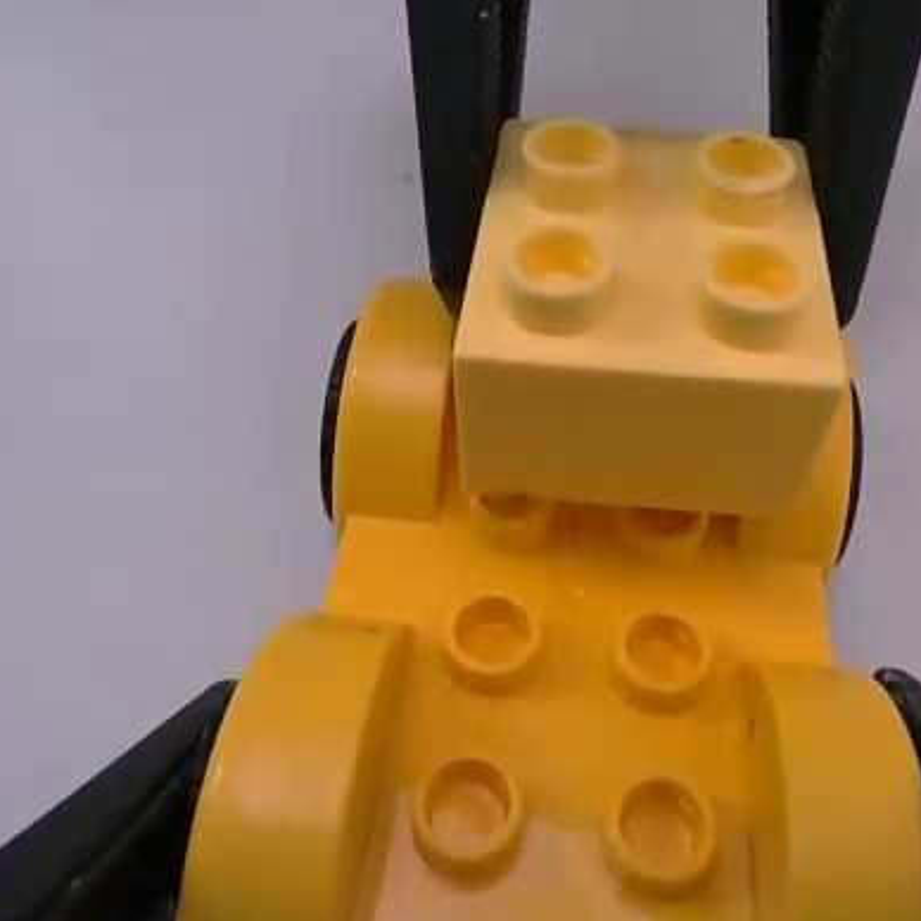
<question>Any idea how wide the block located at 649,359 is?</question>
<answer>3.2 centimetres</answer>
<question>So how far away from us is the block located at 649,359 in this picture?</question>
<answer>7.8 centimetres</answer>
